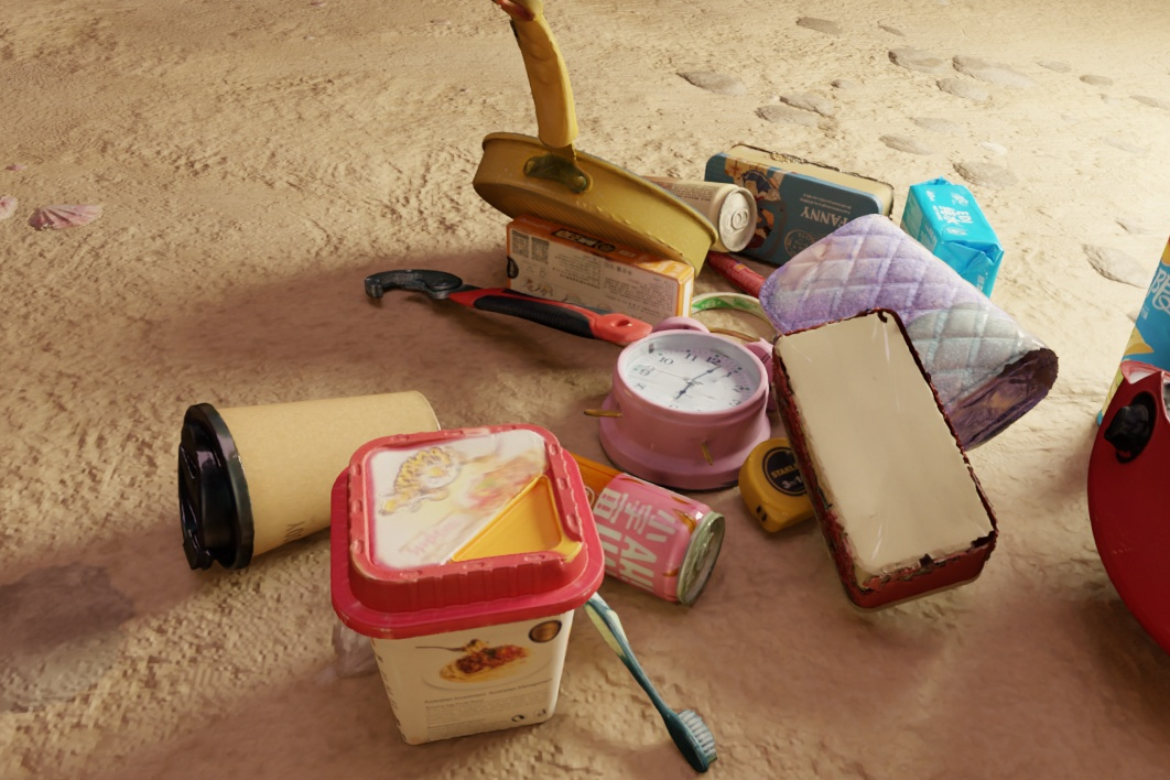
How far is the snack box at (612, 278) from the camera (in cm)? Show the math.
Edges: (506, 249), (691, 302)
True size across the view ≈ 14.8 cm
Size in pixels = √((691 − 506)² + (302 − 249)²) = 192 px
Focal length ≈ 1010 px
Depth = focal length × true size / size in pixels = 1010 × 14.8 / 192 = 77.9 cm
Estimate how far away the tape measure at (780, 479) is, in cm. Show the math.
Edges: (758, 444), (786, 528)
True size across the view ≈ 5.6 cm
Size in pixels = √((786 − 758)² + (528 − 444)²) = 89 px
Depth = focal length × true size / size in pixels = 1010 × 5.6 / 89 = 63.6 cm
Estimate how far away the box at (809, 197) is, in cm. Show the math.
Edges: (706, 165), (891, 215)
True size across the view ≈ 17.2 cm
Size in pixels = √((891 − 706)² + (215 − 165)²) = 192 px
Depth = focal length × true size / size in pixels = 1010 × 17.2 / 192 = 90.5 cm
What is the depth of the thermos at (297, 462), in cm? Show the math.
Edges: (180, 442), (439, 428)
True size across the view ≈ 14.9 cm
Size in pixels = √((439 − 180)² + (442 − 428)²) = 259 px
Depth = focal length × true size / size in pixels = 1010 × 14.9 / 259 = 58.1 cm
